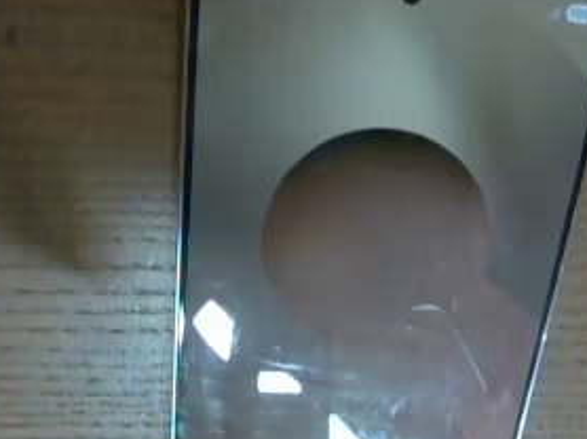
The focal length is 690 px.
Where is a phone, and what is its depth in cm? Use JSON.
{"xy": [398, 81], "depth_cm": 12.8}
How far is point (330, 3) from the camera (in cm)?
12.3
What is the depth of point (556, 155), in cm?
13.6
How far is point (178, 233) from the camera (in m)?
0.144
